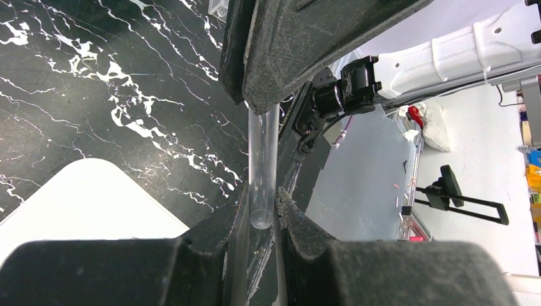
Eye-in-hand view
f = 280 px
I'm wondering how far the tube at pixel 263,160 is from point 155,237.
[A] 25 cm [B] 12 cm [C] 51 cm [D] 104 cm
[A] 25 cm
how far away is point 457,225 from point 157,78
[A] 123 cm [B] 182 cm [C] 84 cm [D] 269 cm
[D] 269 cm
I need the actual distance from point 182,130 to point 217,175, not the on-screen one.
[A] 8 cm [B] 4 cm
[A] 8 cm
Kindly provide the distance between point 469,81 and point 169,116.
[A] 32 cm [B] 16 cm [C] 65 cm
[C] 65 cm
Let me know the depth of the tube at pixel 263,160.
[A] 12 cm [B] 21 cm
[A] 12 cm
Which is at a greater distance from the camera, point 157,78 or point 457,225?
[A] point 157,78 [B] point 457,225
[B] point 457,225
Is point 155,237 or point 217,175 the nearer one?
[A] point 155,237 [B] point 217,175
[A] point 155,237
